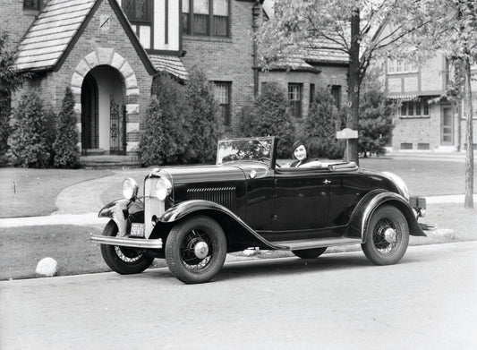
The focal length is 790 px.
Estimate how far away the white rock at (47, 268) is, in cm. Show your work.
Edge pixels: (35, 267), (57, 266)
Actual span: about 28.2 cm
Apparent span = sqrt((57 - 35)^2 + (267 - 266)^2) = 22 px
Distance from the camera = focal length * actual span / apparent span = 790 * 28.2 / 22 = 1012.6 cm
